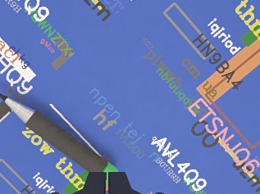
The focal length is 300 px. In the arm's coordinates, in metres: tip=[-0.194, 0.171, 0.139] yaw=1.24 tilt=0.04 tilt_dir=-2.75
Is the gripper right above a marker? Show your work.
Marker: pixel (60, 138)
Spot straight below the gripper: (111, 115)
Error right in the picture ~ -0.040 m
Error up in the picture ~ -0.016 m
Picture right, in the arm's axes = (cos(yaw), sin(yaw)) = (cos(1.24), sin(1.24)) = (0.325, 0.946)
Picture up, in the arm's axes = (-sin(yaw), cos(yaw)) = (-0.946, 0.325)
Move = error right * picture right + error up * picture up = -0.040 * (0.325, 0.946) + (-0.016) * (-0.946, 0.325) = (0.002, -0.043) m
Goal = tip + move = (-0.194, 0.171) + (0.002, -0.043) = (-0.192, 0.128) m
Length of the move = sqrt(0.002**2 + (-0.043)**2) = 0.043 m
Lined up (within 0.02 m)? 0.043 >= 0.02, so no
